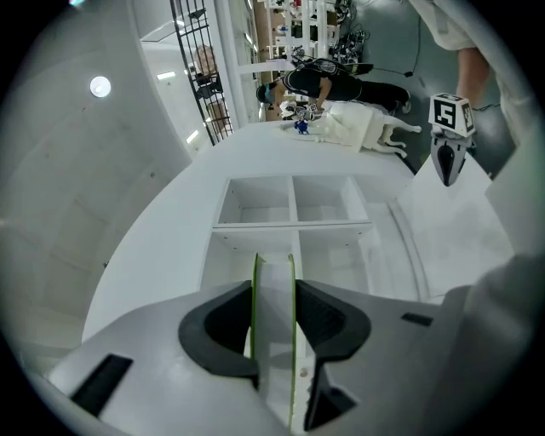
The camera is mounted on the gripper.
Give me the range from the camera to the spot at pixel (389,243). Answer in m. Roughly 0.62 metres.
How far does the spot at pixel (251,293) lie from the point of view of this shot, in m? Approximately 0.10 metres.
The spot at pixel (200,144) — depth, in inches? I'd estimate 175 inches.
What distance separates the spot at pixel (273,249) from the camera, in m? 0.61 metres from the camera.
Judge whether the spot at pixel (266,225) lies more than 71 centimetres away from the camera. no
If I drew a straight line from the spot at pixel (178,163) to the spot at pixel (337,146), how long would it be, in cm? Just about 539 centimetres.
